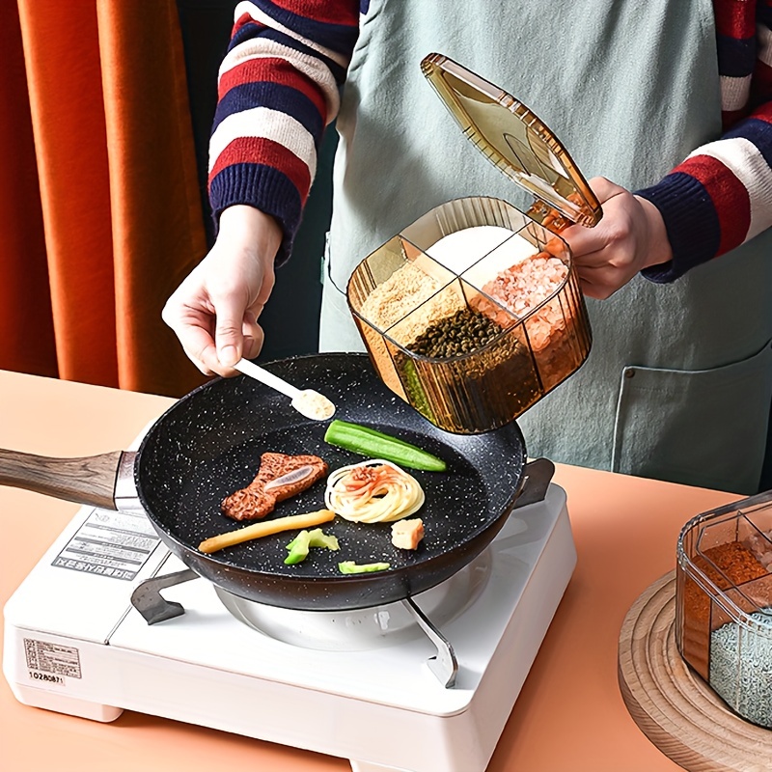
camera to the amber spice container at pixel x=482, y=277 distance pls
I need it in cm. 108.9 cm
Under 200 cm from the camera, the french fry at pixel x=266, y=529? yes
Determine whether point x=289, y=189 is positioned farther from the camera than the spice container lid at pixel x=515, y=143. yes
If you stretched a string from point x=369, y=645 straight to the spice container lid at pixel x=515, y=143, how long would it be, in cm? 34.0 cm
